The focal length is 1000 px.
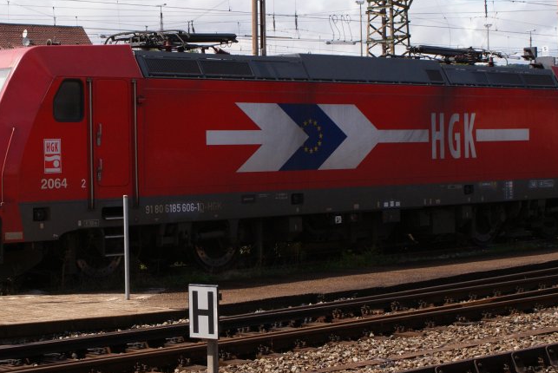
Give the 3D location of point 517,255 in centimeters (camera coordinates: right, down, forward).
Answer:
(482, 139, 2058)

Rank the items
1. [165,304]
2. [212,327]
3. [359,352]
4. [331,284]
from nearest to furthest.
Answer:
[212,327] < [359,352] < [165,304] < [331,284]

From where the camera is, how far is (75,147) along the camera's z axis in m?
14.9

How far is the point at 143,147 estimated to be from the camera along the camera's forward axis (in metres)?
15.8

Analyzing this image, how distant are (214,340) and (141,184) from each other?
7015mm

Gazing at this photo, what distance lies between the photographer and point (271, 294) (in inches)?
576

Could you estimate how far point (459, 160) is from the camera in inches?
817

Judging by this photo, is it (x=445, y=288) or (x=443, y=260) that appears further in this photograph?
(x=443, y=260)

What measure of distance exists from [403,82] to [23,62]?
26.8ft

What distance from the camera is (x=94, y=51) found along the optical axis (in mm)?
15235

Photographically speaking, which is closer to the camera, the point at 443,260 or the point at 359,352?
the point at 359,352

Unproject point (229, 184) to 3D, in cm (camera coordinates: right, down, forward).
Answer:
(-84, -4, 1692)

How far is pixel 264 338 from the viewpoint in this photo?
10802 mm

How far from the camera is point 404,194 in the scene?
19.7m

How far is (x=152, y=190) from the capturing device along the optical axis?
1586 centimetres

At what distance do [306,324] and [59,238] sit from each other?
15.1ft

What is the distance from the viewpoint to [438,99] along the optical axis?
20329 millimetres

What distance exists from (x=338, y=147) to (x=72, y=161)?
5.50 meters

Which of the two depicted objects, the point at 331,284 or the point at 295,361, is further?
the point at 331,284

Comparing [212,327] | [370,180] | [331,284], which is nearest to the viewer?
[212,327]

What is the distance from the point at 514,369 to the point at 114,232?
25.3 ft

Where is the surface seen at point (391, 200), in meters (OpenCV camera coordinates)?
(2.17, 0.27, 19.48)

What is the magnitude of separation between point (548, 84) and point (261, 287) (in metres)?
10.4
